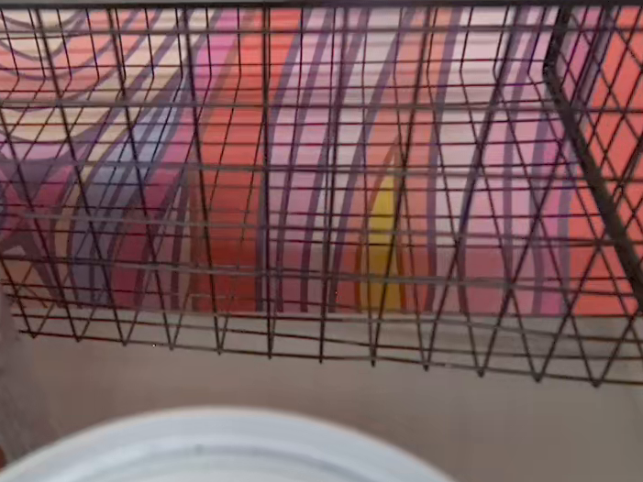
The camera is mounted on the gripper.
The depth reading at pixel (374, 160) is 34.3cm.
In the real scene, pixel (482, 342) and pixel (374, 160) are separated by 17.8cm, point to point.
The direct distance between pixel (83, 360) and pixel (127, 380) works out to 1.6cm.
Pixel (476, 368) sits 16.9cm from the camera.
